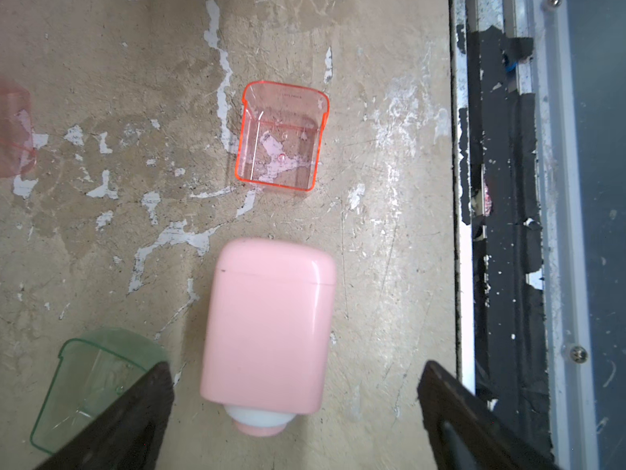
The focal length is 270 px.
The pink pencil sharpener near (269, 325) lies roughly 2cm from the fingertips.
